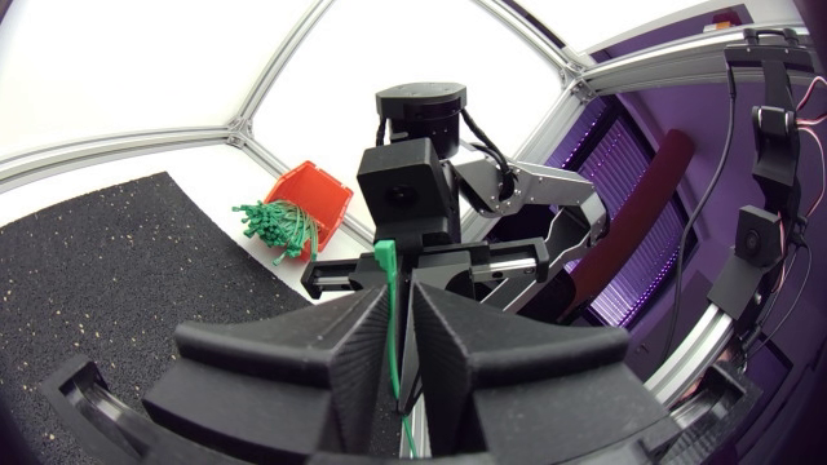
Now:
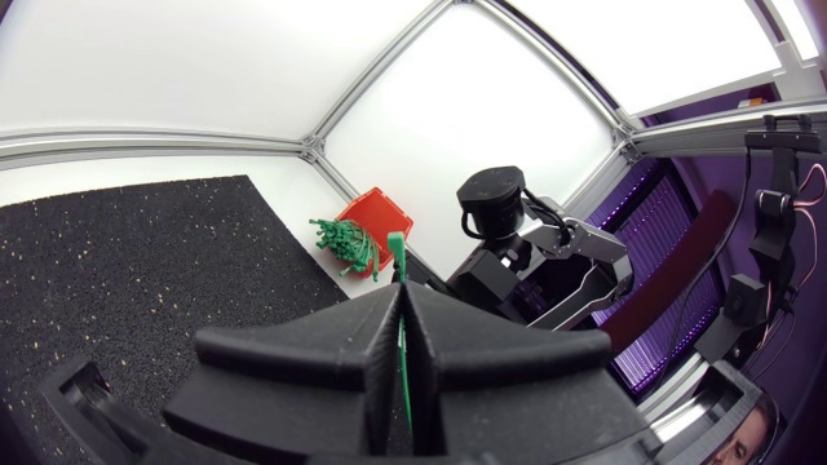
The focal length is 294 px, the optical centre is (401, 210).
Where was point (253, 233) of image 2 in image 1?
[175, 233]
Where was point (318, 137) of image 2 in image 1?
[244, 119]
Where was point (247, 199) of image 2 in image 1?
[167, 197]
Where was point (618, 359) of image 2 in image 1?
[594, 304]
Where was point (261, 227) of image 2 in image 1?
[184, 226]
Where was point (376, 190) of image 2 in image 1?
[308, 164]
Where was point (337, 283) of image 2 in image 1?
[276, 274]
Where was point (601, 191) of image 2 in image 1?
[555, 134]
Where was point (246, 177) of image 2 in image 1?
[165, 174]
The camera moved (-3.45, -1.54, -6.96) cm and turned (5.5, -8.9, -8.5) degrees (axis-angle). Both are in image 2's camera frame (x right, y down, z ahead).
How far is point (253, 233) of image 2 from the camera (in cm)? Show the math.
Match in image 1: (175, 233)
Lens distortion: too large to triangulate
Estimated depth ~ 47.2 cm
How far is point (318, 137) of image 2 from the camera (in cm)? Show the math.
Match in image 1: (244, 119)
Lens distortion: too large to triangulate
Estimated depth ~ 90.2 cm
